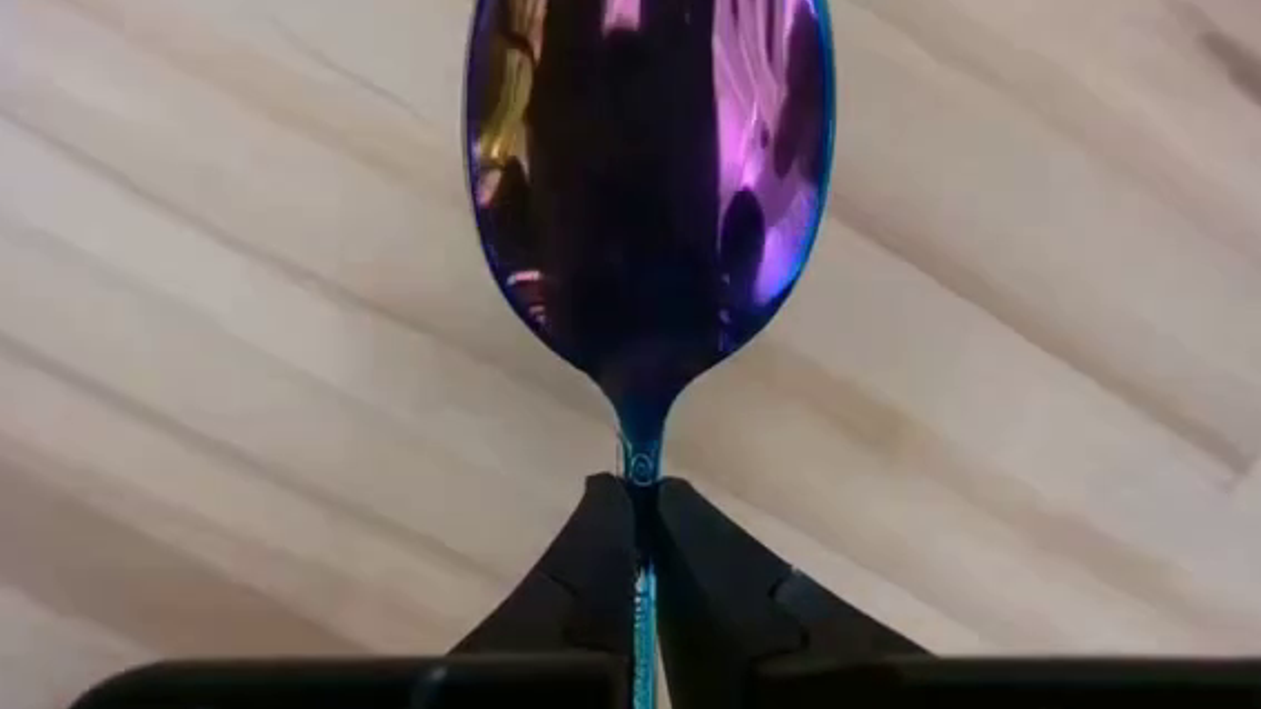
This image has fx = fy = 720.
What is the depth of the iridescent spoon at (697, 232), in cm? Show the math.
Real size ≈ 4.6 cm
Opposite edges: (481, 232), (815, 232)
Size in pixels = 815 − 481 = 334 px
Depth = focal length × real size / size in pixels = 720 × 4.6 / 334 = 9.9 cm
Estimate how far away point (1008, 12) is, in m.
0.128
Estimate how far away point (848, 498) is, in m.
0.148
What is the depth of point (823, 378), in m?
0.143
